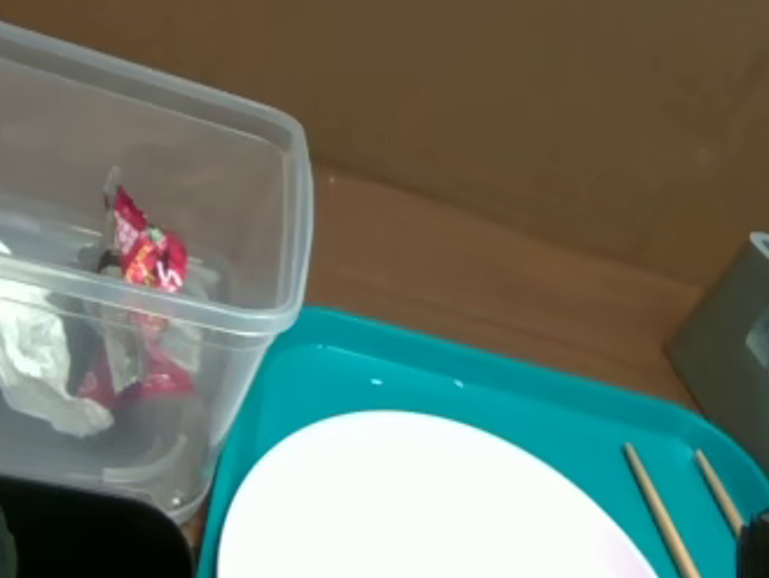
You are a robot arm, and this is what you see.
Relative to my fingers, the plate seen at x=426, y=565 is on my right.
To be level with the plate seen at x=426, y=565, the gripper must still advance 14.8 cm.
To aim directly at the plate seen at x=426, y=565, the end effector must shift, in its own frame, down.
